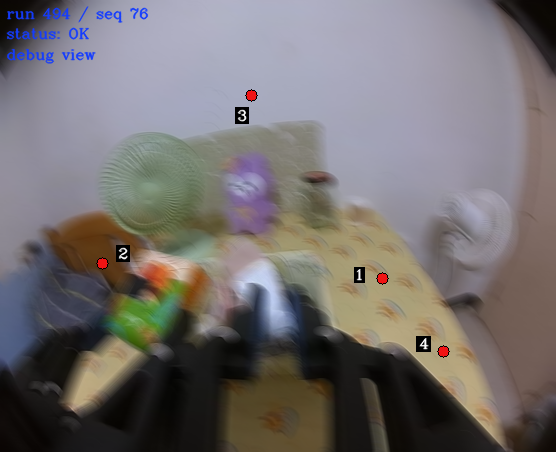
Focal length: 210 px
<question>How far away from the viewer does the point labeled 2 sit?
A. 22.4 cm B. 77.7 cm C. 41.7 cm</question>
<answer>B</answer>
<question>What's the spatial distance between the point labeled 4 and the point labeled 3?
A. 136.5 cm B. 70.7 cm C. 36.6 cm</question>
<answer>B</answer>
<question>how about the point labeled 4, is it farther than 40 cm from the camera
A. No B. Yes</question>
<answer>A</answer>
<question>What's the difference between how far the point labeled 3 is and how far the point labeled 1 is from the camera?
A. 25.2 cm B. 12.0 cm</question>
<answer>B</answer>
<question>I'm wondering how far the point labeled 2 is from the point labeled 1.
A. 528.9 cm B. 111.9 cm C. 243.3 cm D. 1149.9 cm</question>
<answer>B</answer>
